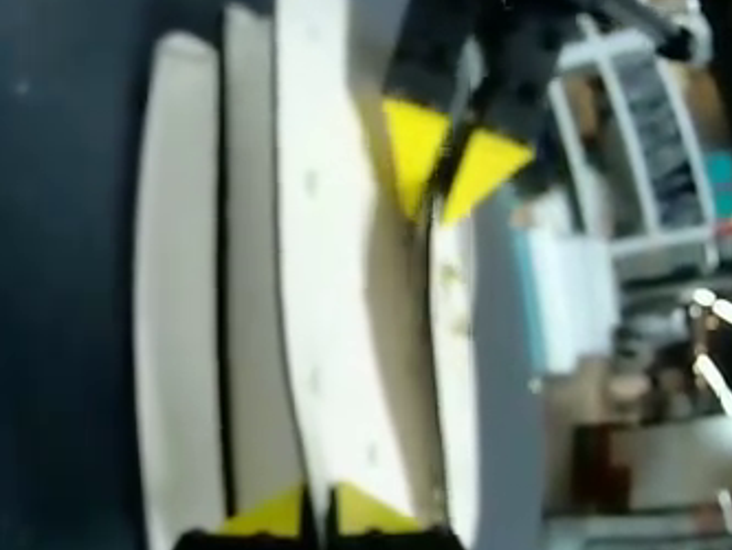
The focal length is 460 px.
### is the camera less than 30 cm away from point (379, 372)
Yes

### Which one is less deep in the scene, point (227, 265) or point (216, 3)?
point (227, 265)

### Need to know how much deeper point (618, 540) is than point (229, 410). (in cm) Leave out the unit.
242.2

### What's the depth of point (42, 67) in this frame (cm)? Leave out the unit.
10.2

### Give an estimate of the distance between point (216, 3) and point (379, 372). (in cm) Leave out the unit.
16.4

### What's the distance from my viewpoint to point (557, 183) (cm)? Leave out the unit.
256.6

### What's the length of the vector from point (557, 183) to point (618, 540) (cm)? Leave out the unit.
244.0

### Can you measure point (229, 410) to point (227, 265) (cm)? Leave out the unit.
4.5

